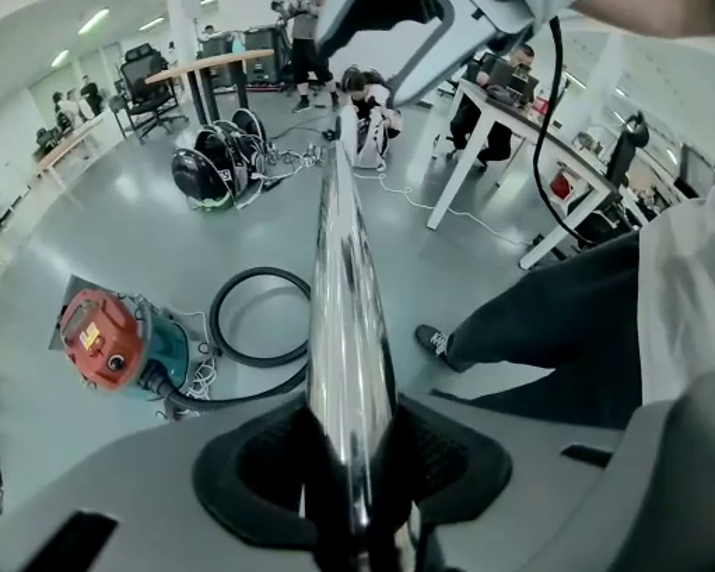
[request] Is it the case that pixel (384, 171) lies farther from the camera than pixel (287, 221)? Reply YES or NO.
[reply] YES.
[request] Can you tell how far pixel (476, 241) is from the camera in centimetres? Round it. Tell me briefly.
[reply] The image puts pixel (476, 241) at a depth of 129 cm.
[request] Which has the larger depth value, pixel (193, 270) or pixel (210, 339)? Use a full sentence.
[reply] As for pixel (193, 270) and pixel (210, 339), the farther away is pixel (193, 270).
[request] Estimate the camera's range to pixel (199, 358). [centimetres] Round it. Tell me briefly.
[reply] The camera is separated from pixel (199, 358) by 63 cm.
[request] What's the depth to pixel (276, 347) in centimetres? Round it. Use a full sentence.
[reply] The estimated depth of pixel (276, 347) from the camera is 79 cm.
